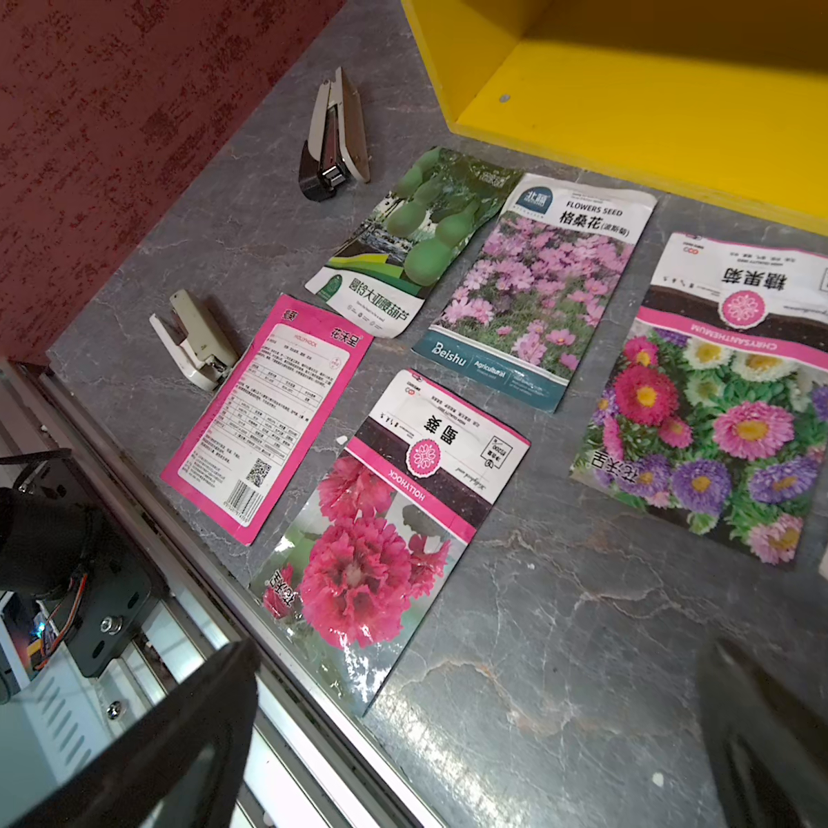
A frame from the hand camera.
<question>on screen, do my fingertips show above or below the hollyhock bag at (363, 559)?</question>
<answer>below</answer>
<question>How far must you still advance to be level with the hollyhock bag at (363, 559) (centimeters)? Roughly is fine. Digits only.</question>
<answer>16</answer>
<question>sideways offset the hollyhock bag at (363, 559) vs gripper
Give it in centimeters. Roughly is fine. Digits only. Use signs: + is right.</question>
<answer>-7</answer>
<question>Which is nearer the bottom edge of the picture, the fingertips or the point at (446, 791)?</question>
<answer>the point at (446, 791)</answer>
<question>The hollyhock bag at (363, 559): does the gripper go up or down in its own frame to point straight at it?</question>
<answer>down</answer>
